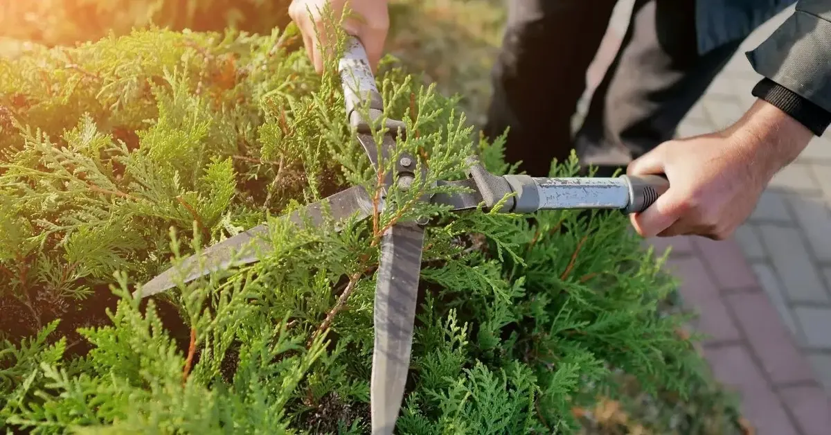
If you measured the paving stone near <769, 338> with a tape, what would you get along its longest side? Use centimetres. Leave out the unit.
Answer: 20.6
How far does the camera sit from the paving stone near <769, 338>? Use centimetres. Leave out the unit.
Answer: 131.4
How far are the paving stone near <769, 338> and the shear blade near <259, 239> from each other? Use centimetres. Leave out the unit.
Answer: 114.0
